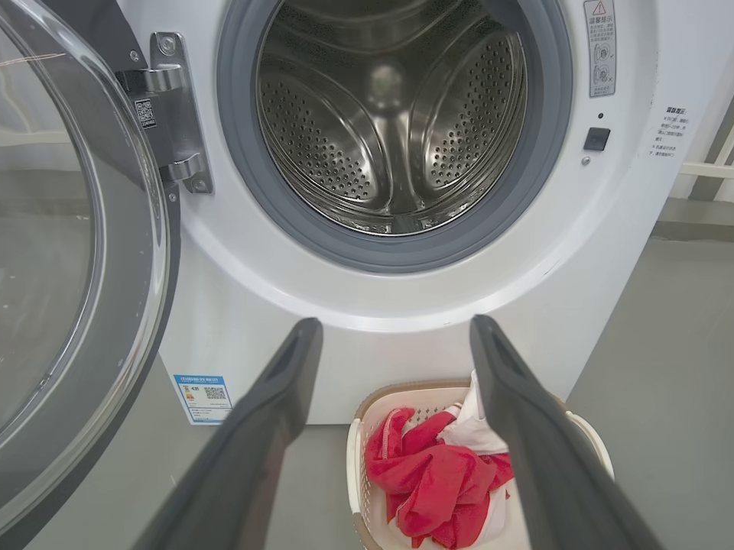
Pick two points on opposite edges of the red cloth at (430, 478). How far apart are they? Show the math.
Physical size ~ 18.5 cm
Endpoints: (371, 436), (485, 518)
Size in pixels = sqrt((485 - 371)**2 + (518 - 436)**2) = 140 px
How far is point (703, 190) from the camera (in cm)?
152.1
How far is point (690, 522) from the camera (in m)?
0.54
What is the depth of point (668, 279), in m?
1.14
